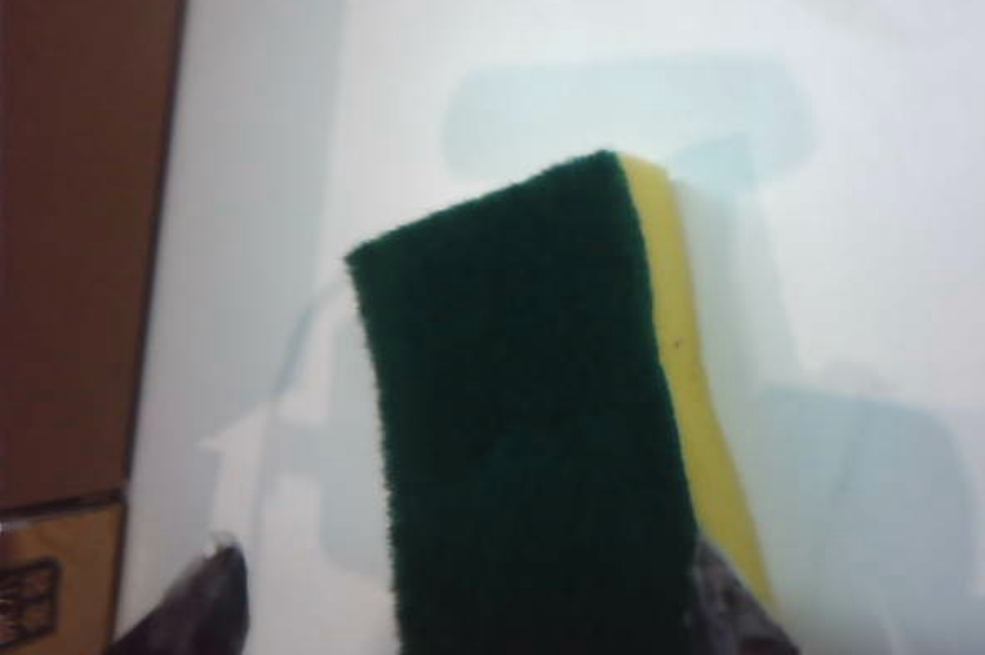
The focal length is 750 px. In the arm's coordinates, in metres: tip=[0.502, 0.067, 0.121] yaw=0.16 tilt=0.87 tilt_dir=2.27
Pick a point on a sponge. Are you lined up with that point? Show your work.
Sponge: at (559, 471)
Where the gripper would land if lowered straight down: (629, 502)
Offset right in the image ≈ -0.015 m
Offset up in the image ≈ 0.005 m
Image right, in the arm's axes = (cos(yaw), sin(yaw)) = (cos(0.16), sin(0.16)) = (0.987, 0.159)
Image up, in the arm's axes = (-sin(yaw), cos(yaw)) = (-0.159, 0.987)
Move = offset right × image right + offset up × image up = -0.015 × (0.987, 0.159) + 0.005 × (-0.159, 0.987) = (-0.016, 0.003) m
Goal = tip + move = (0.502, 0.067) + (-0.016, 0.003) = (0.486, 0.070) m
Length of the move = √((-0.016)² + 0.003²) = 0.016 m
Lined up (within 0.02 m)? 0.016 < 0.02, so yes
